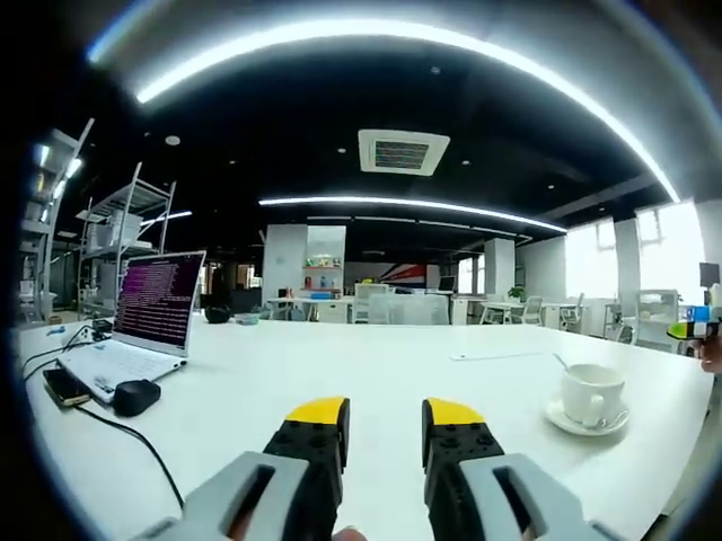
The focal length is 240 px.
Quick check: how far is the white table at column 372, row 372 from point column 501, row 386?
0.26m

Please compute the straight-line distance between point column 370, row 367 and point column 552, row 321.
4.25m

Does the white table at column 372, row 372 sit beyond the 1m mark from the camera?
No

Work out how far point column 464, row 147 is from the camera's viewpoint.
2.28m

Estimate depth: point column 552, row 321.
3.40m

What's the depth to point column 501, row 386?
0.38m

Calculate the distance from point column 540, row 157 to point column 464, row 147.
1.04m

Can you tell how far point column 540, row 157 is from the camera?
2.09m

